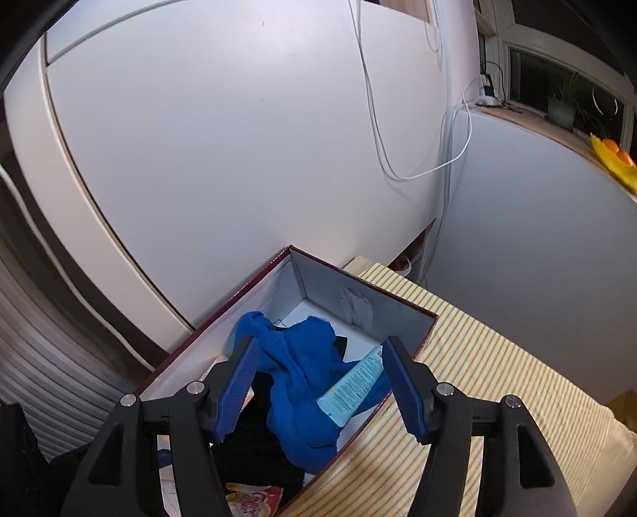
Give the 3D distance separating the spot at (364, 268) and the spot at (390, 130). [cm] No need to be exact. Write numbers in words.
Twenty-two centimetres
farther from camera: the spot at (228, 238) or the spot at (390, 130)?
The spot at (390, 130)
Would you say the spot at (328, 116) is behind the spot at (313, 225), depth-wise, from the camera's view?
No
